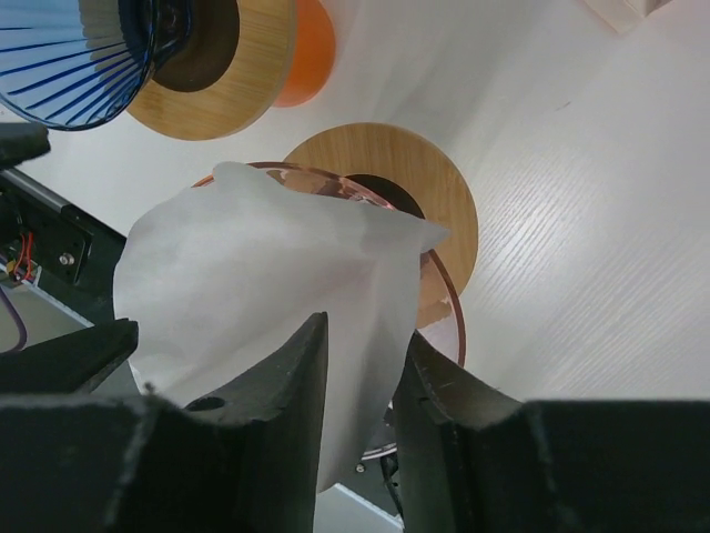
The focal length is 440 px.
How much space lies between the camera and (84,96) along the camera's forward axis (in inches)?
7.16

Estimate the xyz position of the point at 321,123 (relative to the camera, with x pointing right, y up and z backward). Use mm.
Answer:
(-33, 122, -363)

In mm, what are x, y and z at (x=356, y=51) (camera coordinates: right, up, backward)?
(-3, 169, -336)

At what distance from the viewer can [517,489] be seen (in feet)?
0.120

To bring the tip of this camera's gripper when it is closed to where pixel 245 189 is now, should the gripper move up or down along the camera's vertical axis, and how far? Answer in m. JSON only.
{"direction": "up", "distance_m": 0.040}

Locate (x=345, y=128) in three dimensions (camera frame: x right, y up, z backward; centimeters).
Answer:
(-0.7, 7.2, -22.1)

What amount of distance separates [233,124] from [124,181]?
10.08 inches

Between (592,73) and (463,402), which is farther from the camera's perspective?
(592,73)

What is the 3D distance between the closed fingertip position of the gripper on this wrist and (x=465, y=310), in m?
0.264

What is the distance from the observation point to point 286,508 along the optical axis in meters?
0.073

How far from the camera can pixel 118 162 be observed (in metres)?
0.423

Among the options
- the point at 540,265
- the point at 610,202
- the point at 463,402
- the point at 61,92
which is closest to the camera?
the point at 463,402

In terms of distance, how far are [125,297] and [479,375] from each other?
34.4 cm

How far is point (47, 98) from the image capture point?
0.177 metres

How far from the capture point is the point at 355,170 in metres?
0.226

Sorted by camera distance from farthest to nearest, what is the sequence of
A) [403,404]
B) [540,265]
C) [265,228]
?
[540,265] → [265,228] → [403,404]

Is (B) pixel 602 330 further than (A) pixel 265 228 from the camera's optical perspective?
Yes

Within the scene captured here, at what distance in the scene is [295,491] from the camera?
0.078m

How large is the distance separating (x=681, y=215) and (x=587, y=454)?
0.375 meters

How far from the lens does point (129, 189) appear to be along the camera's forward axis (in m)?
0.431

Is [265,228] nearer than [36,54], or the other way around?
[265,228]

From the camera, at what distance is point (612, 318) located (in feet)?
1.195

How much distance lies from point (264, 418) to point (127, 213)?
1.479ft

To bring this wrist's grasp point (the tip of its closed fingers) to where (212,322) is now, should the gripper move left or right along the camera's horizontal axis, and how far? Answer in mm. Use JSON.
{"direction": "left", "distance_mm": 52}

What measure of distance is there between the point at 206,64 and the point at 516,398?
37.7 cm

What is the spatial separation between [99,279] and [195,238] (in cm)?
41.6

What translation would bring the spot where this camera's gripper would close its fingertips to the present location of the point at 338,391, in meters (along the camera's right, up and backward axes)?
(-0.005, -0.022, 0.012)
